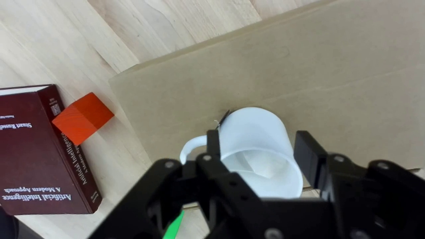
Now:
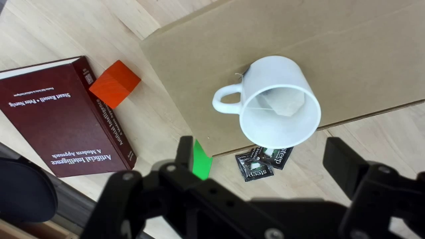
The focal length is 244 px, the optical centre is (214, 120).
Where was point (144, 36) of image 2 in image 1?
[121, 71]
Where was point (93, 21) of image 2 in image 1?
[67, 50]
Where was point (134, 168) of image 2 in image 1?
[96, 211]
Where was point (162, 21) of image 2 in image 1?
[142, 57]
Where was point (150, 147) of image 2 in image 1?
[118, 189]
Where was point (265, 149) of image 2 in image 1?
hidden
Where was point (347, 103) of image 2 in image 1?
hidden
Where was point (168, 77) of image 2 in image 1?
[137, 118]
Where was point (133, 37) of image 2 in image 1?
[109, 70]
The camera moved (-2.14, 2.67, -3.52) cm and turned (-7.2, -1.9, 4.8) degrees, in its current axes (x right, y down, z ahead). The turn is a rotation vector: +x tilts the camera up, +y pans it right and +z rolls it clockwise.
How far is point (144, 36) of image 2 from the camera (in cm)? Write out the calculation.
Same point in image 1: (121, 71)
Lens distortion: small
Without the rotation = (121, 71) rotated by (7.2, 1.9, -4.8) degrees = (122, 47)
Parallax in x = 122 − 144 = -22 px
Pixels from centre = 122 − 214 = -92 px
Depth = (focal length × move right − pixels from centre × move ahead) ÷ parallax = (244 × (-2.14) − (-92) × (-3.52)) ÷ (-22) = (-522.16 − 323.84) ÷ (-22) = -846 ÷ (-22) = 38.5 cm
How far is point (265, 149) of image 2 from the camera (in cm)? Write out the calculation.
Same point in image 1: hidden, so can't triangulate
Estimated depth ≈ 48.4 cm
